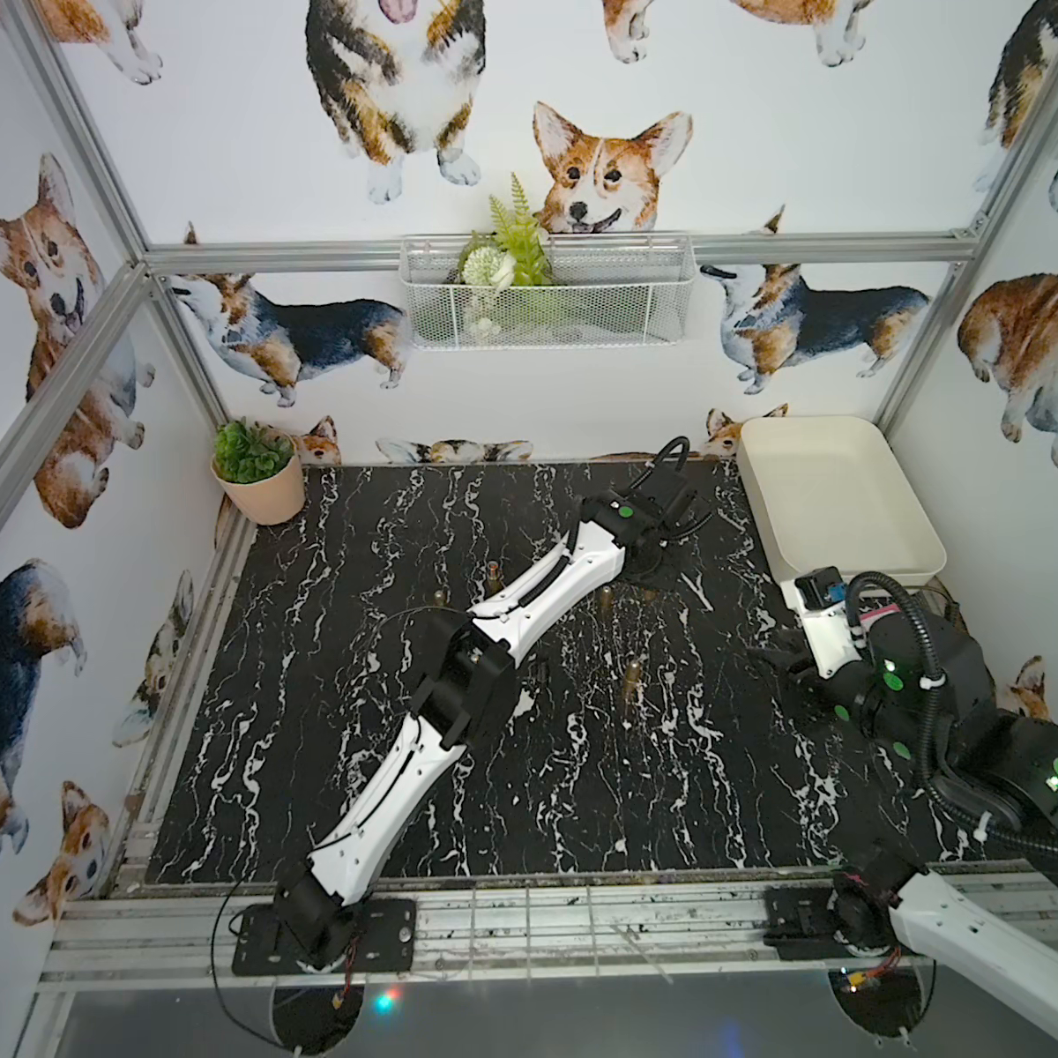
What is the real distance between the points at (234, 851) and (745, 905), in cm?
62.3
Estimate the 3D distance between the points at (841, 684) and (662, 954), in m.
0.408
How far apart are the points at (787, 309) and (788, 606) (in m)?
0.633
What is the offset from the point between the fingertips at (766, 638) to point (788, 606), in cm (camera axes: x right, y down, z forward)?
-0.9, -4.5, -8.3
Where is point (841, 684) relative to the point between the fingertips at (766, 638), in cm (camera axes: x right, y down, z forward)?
2.4, 1.9, -11.7
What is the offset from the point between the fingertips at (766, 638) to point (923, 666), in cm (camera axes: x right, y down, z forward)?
3.6, -1.8, -21.6
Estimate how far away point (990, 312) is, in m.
0.962
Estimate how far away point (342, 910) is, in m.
0.642
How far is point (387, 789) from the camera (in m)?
0.649
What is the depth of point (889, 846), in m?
0.690
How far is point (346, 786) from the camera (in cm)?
86.6
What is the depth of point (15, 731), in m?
0.695
